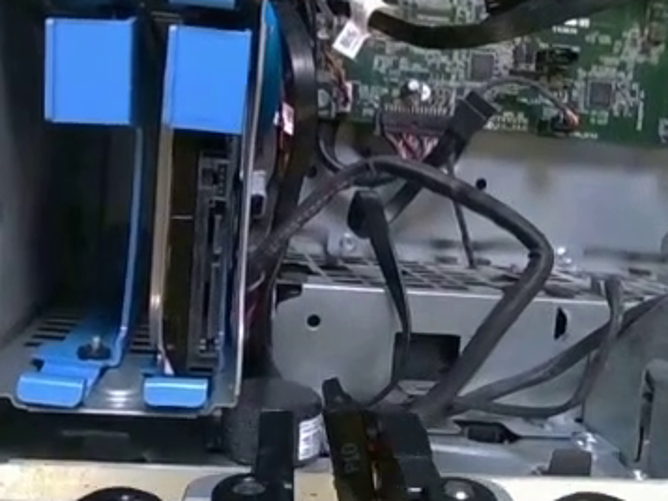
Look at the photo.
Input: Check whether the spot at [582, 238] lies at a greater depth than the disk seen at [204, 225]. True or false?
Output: True.
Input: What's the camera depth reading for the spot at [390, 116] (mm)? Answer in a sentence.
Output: The spot at [390, 116] has a depth from the camera of 325 mm.
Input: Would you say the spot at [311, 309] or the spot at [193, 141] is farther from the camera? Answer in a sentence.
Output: In terms of distance to the camera, between the spot at [311, 309] and the spot at [193, 141] the larger belongs to the spot at [311, 309].
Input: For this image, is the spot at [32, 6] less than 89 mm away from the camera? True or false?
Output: False.
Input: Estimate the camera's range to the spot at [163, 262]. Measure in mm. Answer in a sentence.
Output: From the lens, the spot at [163, 262] is about 194 mm away.
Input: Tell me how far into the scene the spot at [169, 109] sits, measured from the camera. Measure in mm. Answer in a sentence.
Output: From where the picture was taken, the spot at [169, 109] is about 182 mm away.
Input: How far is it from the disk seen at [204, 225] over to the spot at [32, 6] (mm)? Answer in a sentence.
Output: Measured point to point, the disk seen at [204, 225] and the spot at [32, 6] are 76 mm apart.
